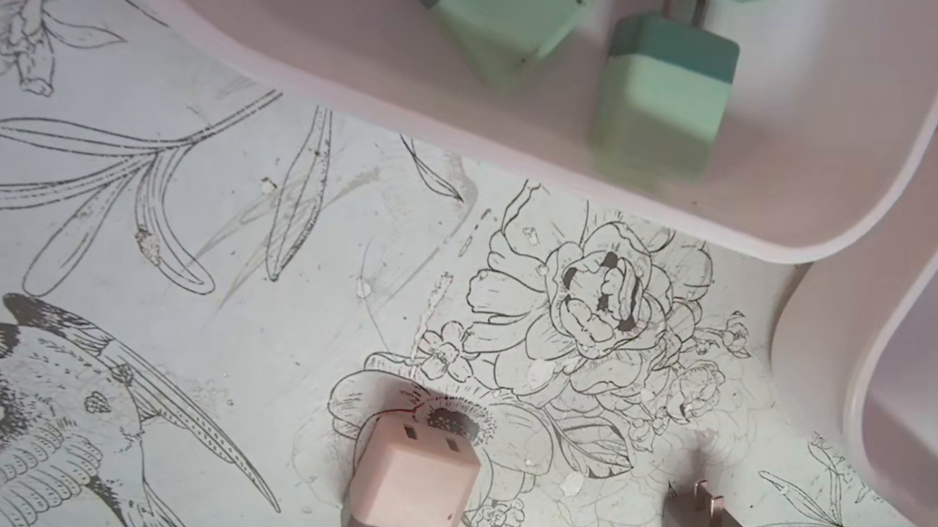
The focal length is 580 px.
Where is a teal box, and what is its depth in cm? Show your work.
Location: (671, 63)
Endpoints: (600, 85), (721, 120)
Size in pixels = √((721 − 600)² + (120 − 85)²) = 126 px
Actual size ≈ 4.5 cm
Distance = focal length × actual size / size in pixels = 580 × 4.5 / 126 = 20.7 cm
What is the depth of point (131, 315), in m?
0.191
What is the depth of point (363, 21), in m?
0.183
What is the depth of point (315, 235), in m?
0.203
